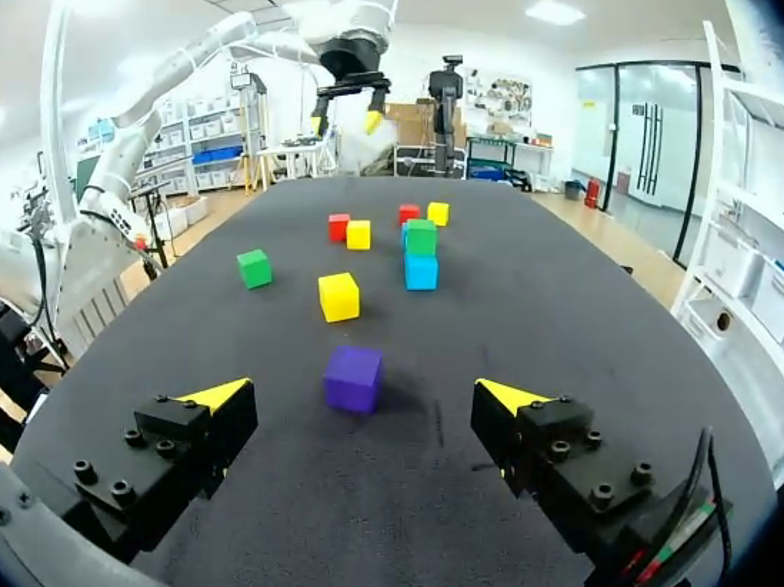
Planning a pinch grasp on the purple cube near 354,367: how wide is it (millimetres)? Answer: 32 mm
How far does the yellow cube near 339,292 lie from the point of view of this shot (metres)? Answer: 0.253 m
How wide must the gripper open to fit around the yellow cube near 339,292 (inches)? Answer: 1.3 in
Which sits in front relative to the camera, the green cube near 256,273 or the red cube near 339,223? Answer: The green cube
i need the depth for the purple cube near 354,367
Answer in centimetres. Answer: 17.5 cm
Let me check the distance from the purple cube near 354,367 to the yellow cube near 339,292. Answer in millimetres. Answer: 90 mm
